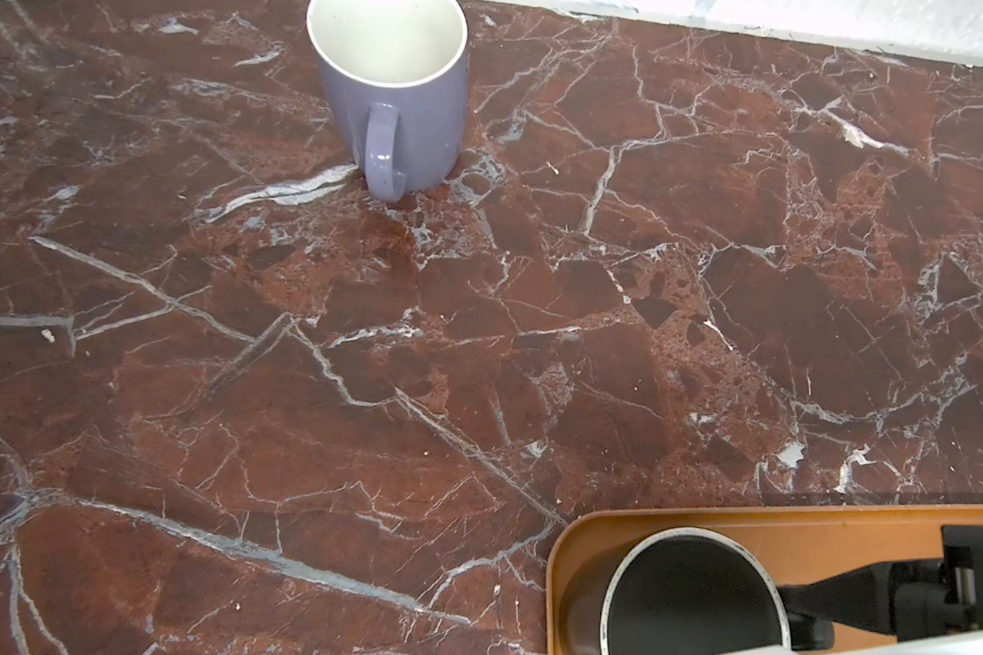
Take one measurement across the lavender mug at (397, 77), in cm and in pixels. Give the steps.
Physical span ~ 8.3 cm
Endpoints: (326, 98), (466, 58)
Span in pixels = sqrt((466 - 326)**2 + (98 - 58)**2) = 146 px
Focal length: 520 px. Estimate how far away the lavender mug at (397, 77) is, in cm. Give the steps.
Depth = focal length * physical span / span in pixels = 520 * 8.3 / 146 = 29.6 cm
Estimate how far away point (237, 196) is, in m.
0.34
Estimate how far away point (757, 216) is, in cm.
41.1
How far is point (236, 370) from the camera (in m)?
0.30
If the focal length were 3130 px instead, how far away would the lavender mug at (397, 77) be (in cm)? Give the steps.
Depth = focal length * physical span / span in pixels = 3130 * 8.3 / 146 = 177.9 cm
